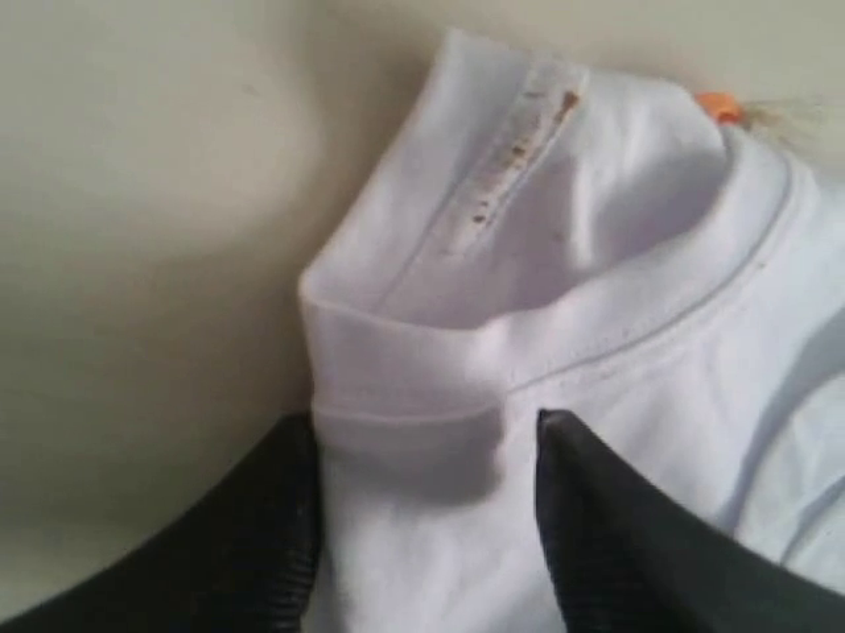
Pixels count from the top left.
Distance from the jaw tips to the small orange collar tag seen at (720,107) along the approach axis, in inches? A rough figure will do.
2
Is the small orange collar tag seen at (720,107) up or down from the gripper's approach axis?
up
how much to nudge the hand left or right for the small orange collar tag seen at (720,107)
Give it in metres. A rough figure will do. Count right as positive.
+0.07
